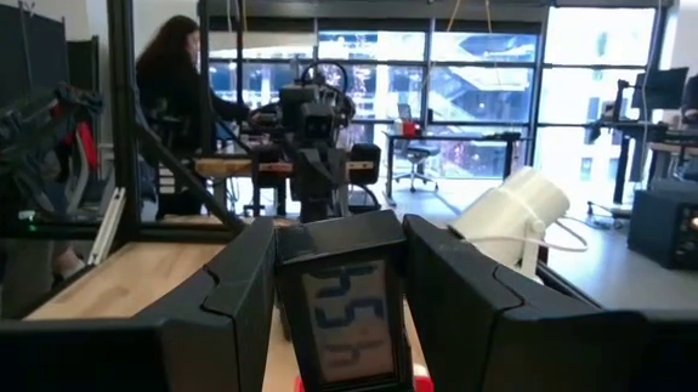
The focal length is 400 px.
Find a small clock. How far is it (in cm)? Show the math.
Pixel: (340, 254)
Edge pixels: (284, 305), (401, 300)
Span in the image = sqrt((401 - 284)^2 + (305 - 300)^2) = 117 px
Actual span ≈ 2.9 cm
Distance from the camera = focal length * actual span / span in the image = 400 * 2.9 / 117 = 9.9 cm
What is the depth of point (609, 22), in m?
4.059
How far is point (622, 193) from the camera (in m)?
3.474
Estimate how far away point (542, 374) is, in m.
0.052
